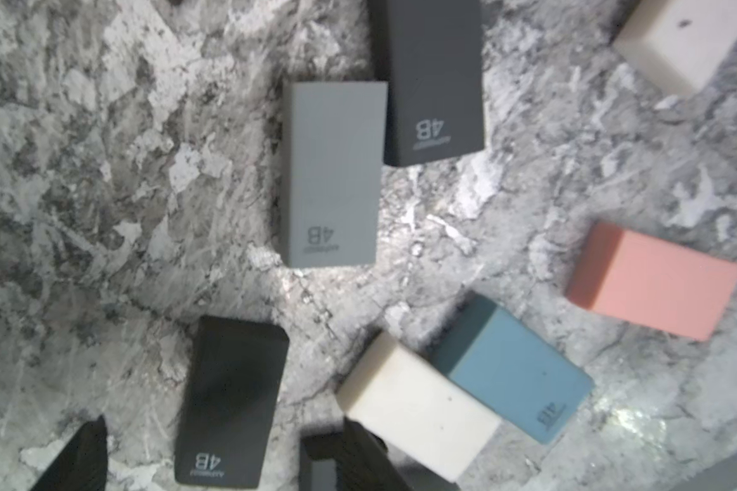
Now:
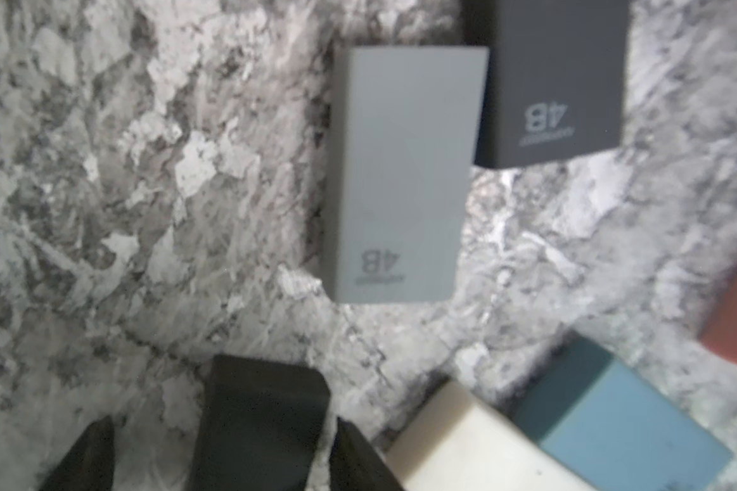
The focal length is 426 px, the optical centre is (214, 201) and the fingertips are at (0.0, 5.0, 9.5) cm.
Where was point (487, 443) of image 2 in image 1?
[409, 377]
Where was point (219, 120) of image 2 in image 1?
[201, 135]
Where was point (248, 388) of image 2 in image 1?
[227, 342]
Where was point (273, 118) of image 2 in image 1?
[241, 133]
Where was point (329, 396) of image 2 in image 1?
[290, 347]
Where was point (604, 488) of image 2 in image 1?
[500, 411]
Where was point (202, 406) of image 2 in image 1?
[191, 359]
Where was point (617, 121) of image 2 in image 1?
[482, 132]
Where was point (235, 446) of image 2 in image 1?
[217, 389]
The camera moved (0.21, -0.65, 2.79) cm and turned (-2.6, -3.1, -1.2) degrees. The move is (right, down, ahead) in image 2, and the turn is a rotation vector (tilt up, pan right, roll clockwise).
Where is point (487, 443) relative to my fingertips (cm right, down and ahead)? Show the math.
Match in image 1: (409, 377)
Lens distortion: small
With the camera's turn undone = (409, 377) rotated by (2.6, 3.1, 1.2) degrees = (430, 363)
Parallax in y = 363 − 443 = -80 px
Pixels from centre = 363 − 201 = 162 px
Depth = (focal length × move down − pixels from centre × move ahead) / parallax = (426 × (-0.65) − 162 × 2.79) / (-80) = (-276.9 − 451.98) / (-80) = -728.88 / (-80) = 9.1 cm
Right of the camera ≈ 5.8 cm
Down from the camera ≈ 4.9 cm
From the fingertips = (right, down, depth) − fingertips = (5.8, 4.9, 9.1) − (0.0, 5.0, 9.5) = (5.8, -0.1, -0.4) cm
Between the fingers? no
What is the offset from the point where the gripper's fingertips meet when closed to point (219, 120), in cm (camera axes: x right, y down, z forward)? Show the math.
Match in image 1: (201, 135)
Lens distortion: small
With the camera's turn undone = (201, 135) rotated by (2.6, 3.1, 1.2) degrees = (226, 115)
Parallax in x = 226 − 219 = 7 px, too small to triangulate
Estimated depth ≈ 8.1 cm
Right of the camera = (x − centre x) × depth / focal length = (219 − 214) × 8.1 / 426 = 0.1 cm
Down from the camera = (y − centre y) × depth / focal length = (120 − 201) × 8.1 / 426 = -1.5 cm
From the fingertips = (right, down, depth) − fingertips = (0.1, -1.5, 8.1) − (0.0, 5.0, 9.5) = (0.1, -6.5, -1.4) cm
Between the fingers? no
